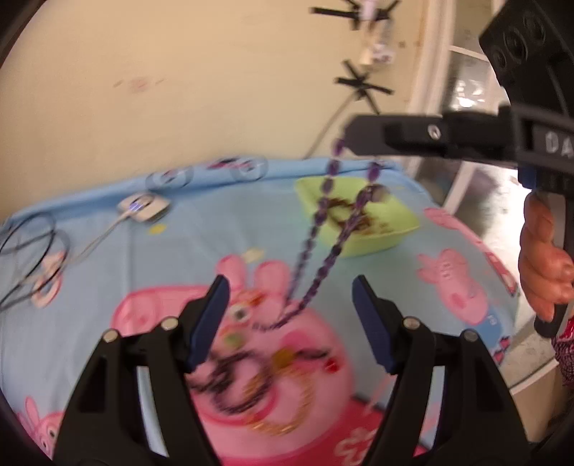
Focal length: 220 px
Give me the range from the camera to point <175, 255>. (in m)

~0.254 m.

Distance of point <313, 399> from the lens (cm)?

~14.7 cm.

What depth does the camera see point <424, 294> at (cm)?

~26.1 cm.

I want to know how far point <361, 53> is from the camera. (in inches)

~15.8 in.

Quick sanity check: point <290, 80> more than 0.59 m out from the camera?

No.

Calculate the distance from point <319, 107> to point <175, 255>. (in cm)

~42.9 cm.

